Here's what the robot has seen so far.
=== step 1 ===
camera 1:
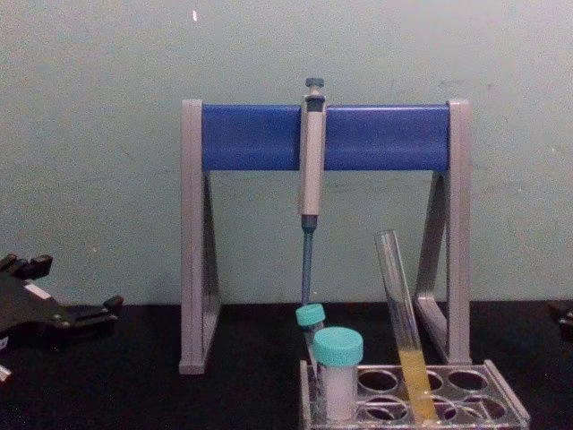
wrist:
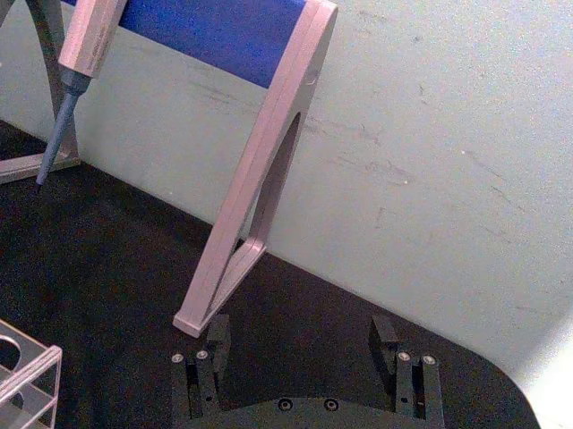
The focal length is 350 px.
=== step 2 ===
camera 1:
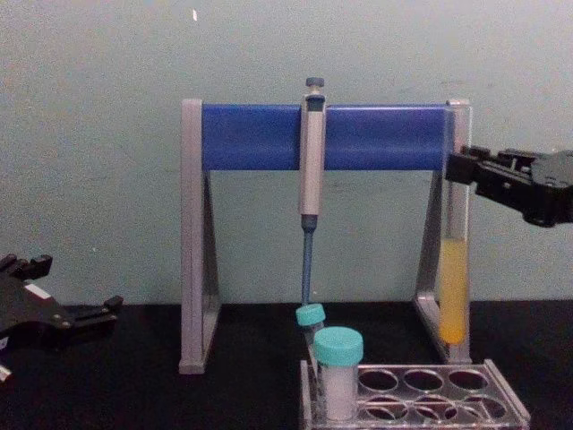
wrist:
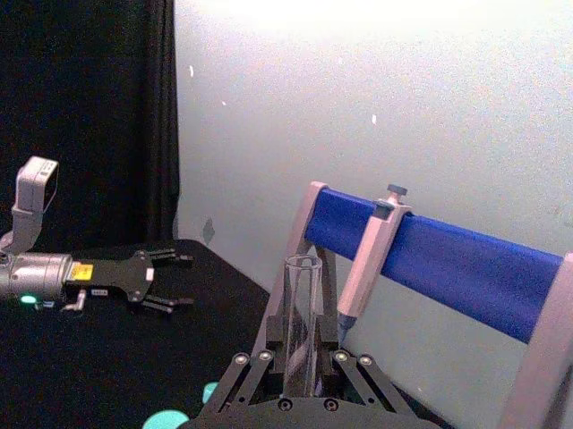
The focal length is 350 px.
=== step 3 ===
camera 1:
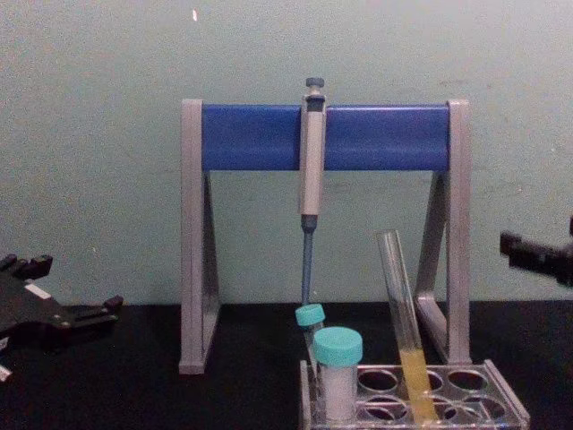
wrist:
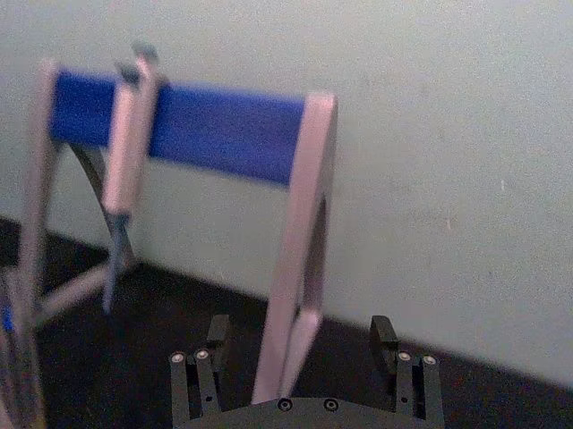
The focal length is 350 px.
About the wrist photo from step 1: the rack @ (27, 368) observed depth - 16.1cm
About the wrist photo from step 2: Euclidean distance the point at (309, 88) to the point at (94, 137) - 63.9cm
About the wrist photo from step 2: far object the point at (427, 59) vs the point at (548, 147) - the point at (427, 59)
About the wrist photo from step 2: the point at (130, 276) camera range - 43.7cm
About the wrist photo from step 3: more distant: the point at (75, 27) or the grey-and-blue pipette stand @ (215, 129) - the point at (75, 27)
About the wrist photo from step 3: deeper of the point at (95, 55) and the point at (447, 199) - the point at (95, 55)
